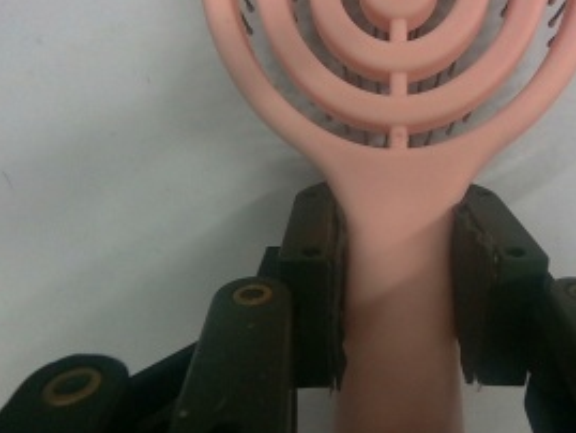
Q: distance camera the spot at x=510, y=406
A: 0.096 meters
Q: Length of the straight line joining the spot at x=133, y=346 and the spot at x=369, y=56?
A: 0.088 meters
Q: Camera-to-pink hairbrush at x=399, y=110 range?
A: 0.071 meters
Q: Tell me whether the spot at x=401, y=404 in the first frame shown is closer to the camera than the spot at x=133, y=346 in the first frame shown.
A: yes
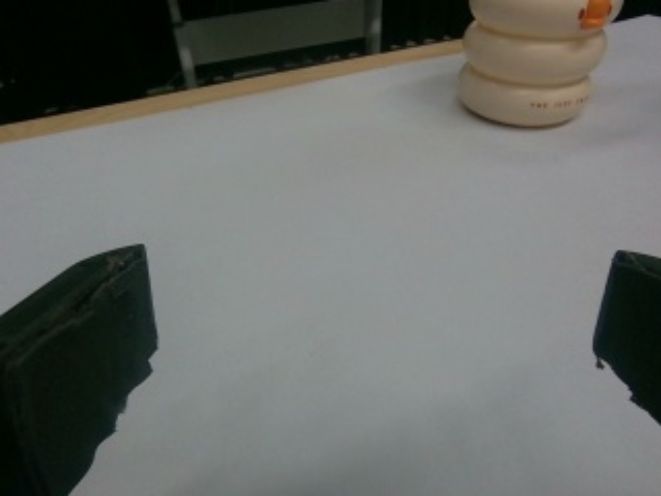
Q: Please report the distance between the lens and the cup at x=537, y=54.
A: 0.305 meters
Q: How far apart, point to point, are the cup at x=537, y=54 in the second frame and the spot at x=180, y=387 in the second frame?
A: 0.304 meters
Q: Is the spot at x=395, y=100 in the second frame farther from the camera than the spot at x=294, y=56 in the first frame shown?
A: yes
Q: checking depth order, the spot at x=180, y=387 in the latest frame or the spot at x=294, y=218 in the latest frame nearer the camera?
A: the spot at x=180, y=387 in the latest frame
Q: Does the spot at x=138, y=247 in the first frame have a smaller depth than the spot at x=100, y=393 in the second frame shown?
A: no
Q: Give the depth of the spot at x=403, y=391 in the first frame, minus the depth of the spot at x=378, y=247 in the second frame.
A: -0.168 meters
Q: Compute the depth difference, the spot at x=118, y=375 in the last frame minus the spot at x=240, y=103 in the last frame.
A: -0.316 meters
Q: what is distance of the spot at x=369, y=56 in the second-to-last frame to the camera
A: 0.071 meters
